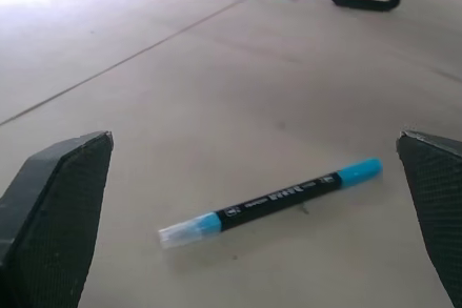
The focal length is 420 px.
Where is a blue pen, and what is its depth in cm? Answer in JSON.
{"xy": [208, 225], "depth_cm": 22.6}
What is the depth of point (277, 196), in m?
0.242
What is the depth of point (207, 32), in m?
0.425
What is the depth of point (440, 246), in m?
0.084
